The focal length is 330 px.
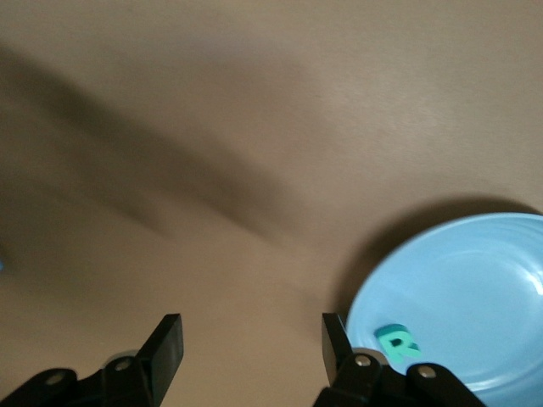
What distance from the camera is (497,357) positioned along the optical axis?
26.5 cm

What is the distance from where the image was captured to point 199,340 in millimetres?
286

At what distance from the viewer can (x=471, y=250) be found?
0.768ft

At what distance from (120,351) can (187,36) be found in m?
0.27

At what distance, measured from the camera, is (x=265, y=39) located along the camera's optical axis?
20.3 centimetres

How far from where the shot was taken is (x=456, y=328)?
0.26 meters

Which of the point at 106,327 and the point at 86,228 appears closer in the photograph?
the point at 86,228

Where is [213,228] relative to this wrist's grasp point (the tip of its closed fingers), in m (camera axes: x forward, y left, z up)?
(0.085, 0.035, 0.042)

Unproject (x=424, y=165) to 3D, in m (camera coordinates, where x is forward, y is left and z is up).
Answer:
(0.224, -0.104, 0.027)

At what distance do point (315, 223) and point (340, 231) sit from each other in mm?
20

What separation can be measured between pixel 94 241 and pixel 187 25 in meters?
0.17

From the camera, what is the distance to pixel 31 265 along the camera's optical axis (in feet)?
0.89

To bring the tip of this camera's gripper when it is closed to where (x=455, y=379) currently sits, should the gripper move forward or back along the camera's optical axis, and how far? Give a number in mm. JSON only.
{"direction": "back", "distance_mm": 65}

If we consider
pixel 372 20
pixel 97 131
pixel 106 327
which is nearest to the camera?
pixel 372 20

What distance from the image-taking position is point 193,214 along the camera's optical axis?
24.6 centimetres

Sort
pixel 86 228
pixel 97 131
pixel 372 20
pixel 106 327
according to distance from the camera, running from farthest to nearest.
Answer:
1. pixel 106 327
2. pixel 86 228
3. pixel 97 131
4. pixel 372 20

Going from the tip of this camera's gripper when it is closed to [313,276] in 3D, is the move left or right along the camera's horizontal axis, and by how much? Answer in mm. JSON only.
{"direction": "right", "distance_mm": 42}

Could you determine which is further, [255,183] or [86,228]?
[86,228]

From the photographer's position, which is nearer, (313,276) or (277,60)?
(277,60)

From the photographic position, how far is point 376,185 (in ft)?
0.76

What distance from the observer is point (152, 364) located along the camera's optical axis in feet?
0.38

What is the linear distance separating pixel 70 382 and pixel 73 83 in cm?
19.3

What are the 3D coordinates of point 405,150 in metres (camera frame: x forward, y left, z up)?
(0.221, -0.089, 0.037)

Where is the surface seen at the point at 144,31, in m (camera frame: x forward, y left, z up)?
(0.205, 0.081, 0.109)

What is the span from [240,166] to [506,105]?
0.586 ft

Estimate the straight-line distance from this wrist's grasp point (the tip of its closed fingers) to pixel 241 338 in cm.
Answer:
13.3

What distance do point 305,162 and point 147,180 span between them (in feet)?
0.38
